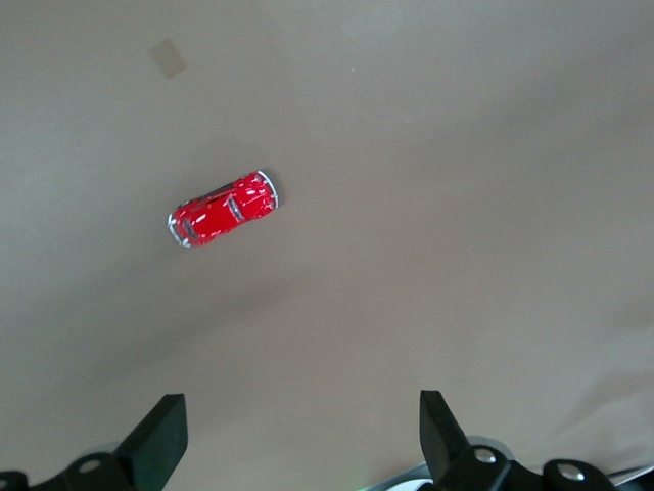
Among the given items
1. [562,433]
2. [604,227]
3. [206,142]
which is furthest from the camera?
[562,433]

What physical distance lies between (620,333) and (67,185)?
0.734 meters

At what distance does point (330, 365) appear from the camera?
1.706 ft

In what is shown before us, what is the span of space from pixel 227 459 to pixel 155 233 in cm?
33.8

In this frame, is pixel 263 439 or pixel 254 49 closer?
pixel 254 49

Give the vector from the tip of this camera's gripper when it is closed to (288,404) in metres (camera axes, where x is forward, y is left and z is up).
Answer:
(0.368, 0.046, -0.146)

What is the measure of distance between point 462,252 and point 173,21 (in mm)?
394

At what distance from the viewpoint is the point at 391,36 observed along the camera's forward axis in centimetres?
39.1

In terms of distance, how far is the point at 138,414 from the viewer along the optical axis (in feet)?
1.655

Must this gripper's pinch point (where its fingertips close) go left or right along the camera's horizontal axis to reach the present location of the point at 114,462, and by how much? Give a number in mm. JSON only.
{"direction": "left", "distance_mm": 48}

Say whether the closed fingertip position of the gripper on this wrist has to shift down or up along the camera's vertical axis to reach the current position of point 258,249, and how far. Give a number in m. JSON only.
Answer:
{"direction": "up", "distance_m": 0.063}

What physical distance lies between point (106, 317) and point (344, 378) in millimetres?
303

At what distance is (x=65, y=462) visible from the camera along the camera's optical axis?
51.4cm

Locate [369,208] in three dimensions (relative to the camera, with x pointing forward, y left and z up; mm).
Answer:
(450, -45, 47)

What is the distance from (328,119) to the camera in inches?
16.15

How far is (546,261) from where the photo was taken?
0.509 meters

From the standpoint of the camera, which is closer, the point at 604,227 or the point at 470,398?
the point at 604,227

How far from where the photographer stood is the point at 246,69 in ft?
1.257

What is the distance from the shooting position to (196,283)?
0.454 m

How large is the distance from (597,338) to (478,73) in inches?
16.43

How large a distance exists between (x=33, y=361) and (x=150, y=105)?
0.329 metres

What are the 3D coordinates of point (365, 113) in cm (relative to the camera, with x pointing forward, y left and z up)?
(41.3, -3.7, 14.3)

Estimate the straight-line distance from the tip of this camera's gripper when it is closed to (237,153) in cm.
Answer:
30.7

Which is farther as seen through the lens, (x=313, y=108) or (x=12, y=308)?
(x=12, y=308)

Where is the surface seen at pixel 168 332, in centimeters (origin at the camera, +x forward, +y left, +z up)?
(47.1, 19.3, -9.9)

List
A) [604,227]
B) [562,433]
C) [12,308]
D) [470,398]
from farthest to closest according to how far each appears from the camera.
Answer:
[562,433]
[470,398]
[604,227]
[12,308]

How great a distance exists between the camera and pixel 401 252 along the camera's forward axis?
47.5 cm
